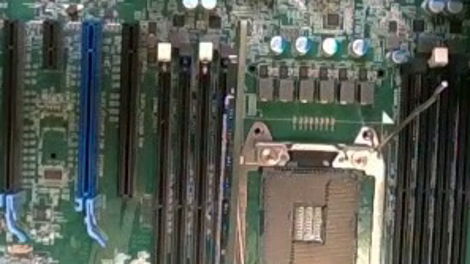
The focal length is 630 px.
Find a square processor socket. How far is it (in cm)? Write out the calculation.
Location: (309, 206)
Opposite edges: (264, 223), (357, 225)
Apparent size = √((357 − 264)² + (225 − 223)²) = 93 px
Physical size ≈ 4.9 cm
Depth = focal length × physical size / apparent size = 630 × 4.9 / 93 = 33.2 cm
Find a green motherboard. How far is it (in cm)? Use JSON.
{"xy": [105, 76], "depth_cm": 32.8}
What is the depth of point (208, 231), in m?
0.327
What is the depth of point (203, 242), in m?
0.326
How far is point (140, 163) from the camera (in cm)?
32.9
